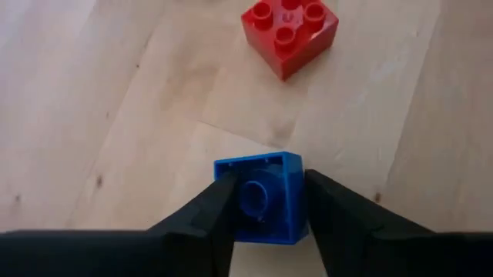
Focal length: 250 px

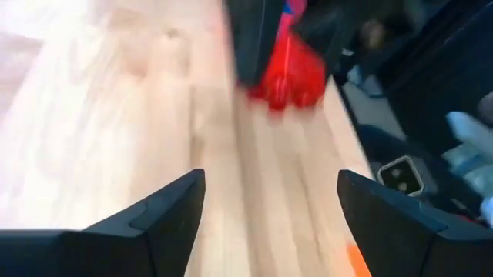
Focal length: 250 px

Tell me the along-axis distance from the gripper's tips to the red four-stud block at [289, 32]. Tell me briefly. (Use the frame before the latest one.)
Approx. 0.2 inches.

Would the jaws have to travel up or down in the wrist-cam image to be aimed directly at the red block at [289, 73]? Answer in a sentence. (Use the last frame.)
It has to go up to point at the red block at [289, 73].

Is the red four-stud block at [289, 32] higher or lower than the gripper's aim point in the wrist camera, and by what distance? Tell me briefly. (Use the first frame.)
Estimate: 2.4 inches up.

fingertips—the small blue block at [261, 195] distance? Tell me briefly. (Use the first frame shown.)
About 0.8 inches straight-line.

